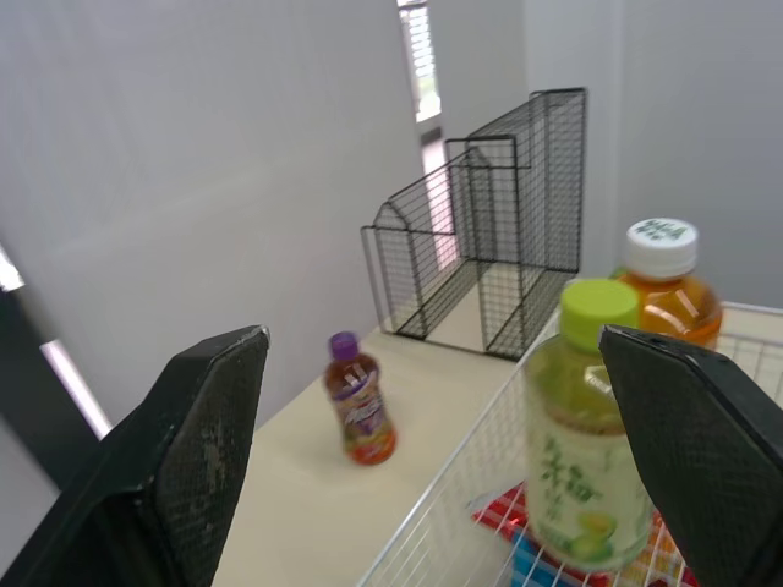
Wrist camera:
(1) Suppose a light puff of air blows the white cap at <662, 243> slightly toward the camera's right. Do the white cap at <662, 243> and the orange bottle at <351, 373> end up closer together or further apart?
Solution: further apart
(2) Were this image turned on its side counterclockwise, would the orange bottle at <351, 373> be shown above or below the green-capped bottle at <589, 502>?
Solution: below
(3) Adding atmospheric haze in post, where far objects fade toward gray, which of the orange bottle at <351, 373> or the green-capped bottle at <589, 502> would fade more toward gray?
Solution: the orange bottle
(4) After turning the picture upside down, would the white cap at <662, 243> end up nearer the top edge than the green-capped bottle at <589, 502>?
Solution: no
